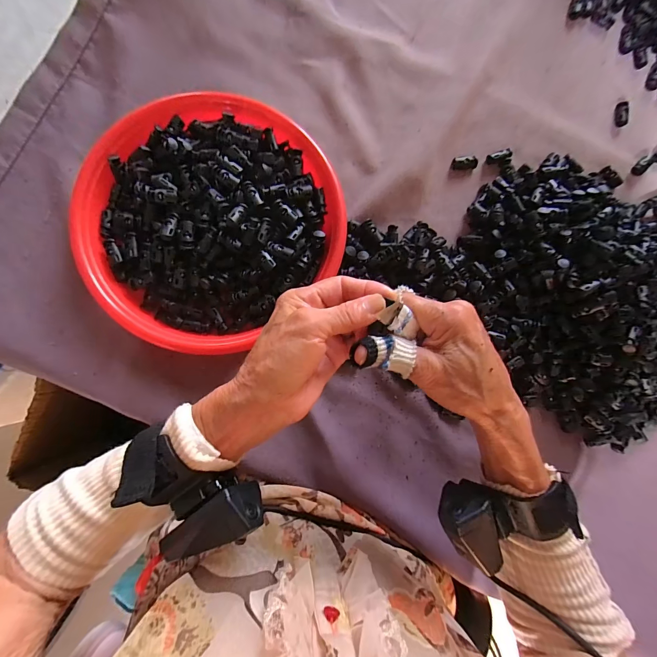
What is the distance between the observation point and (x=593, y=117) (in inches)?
15.58

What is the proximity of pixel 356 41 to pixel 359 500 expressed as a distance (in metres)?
0.50

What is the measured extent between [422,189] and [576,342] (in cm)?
23.0

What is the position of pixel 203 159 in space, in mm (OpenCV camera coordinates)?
(-124, -167, 320)

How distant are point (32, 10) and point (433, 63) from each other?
44.4 cm

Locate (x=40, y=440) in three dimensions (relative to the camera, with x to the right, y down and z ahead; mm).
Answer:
(-466, 182, 525)

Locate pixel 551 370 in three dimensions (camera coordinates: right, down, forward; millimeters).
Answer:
(239, 45, 347)

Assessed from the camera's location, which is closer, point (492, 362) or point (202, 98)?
point (492, 362)

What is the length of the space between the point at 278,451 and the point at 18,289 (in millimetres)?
303

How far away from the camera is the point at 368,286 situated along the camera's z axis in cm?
23.0

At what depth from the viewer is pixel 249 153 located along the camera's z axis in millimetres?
330

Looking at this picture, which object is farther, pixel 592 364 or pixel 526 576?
pixel 592 364

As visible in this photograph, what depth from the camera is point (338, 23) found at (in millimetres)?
369

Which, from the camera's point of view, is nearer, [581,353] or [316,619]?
[316,619]

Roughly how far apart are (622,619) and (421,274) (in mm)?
315

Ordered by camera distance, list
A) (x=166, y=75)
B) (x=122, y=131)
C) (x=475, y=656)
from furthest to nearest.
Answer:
1. (x=166, y=75)
2. (x=122, y=131)
3. (x=475, y=656)

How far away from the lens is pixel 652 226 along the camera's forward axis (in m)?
0.38

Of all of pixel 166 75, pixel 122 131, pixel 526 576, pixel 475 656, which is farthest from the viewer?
pixel 166 75

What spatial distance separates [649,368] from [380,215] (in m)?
0.32

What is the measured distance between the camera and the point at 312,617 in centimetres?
21.0

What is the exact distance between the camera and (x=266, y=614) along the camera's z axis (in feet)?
0.64

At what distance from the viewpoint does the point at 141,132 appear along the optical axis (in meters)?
0.32

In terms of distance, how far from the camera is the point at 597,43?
405 millimetres
